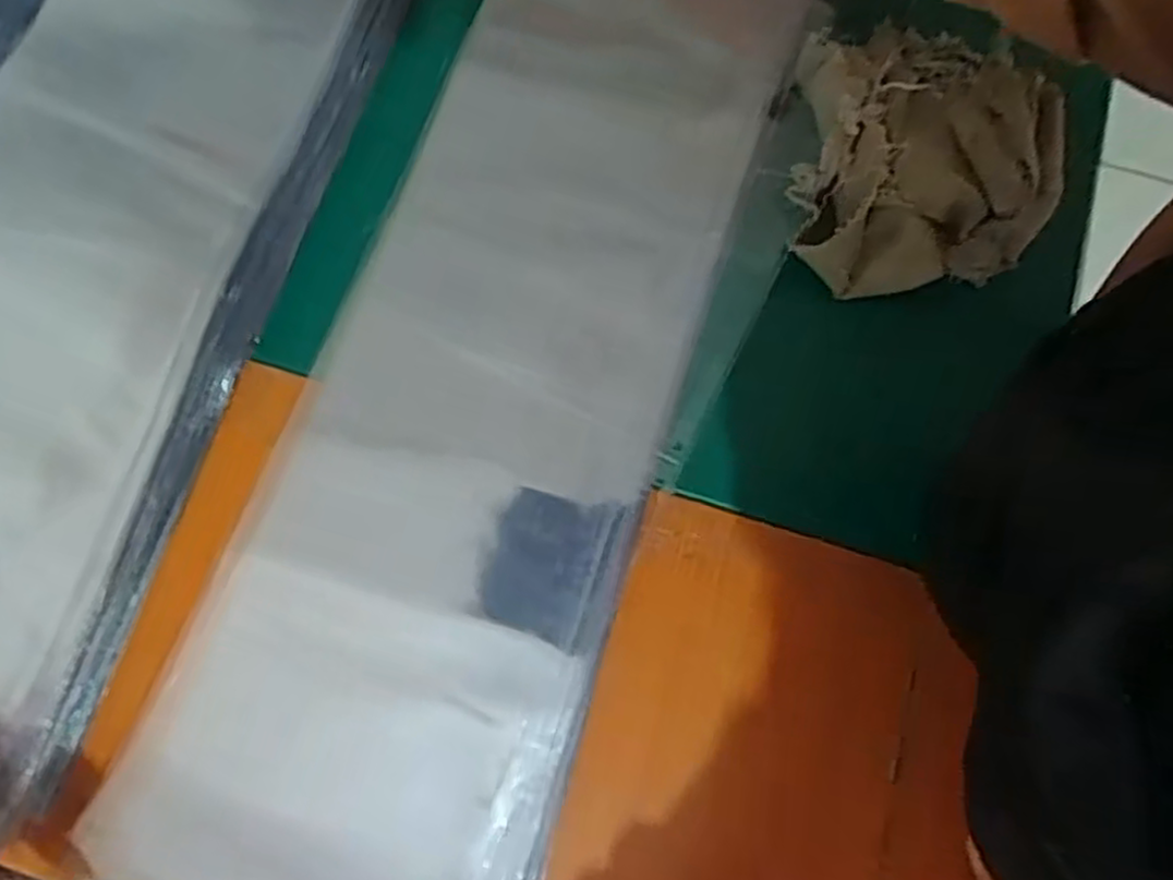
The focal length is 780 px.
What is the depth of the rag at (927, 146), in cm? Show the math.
Opposite edges: (888, 23), (888, 297)
Physical span ≈ 12.4 cm
Span in the image = 297 − 23 = 274 px
Distance = focal length × physical span ÷ span in the image = 780 × 12.4 ÷ 274 = 35.3 cm
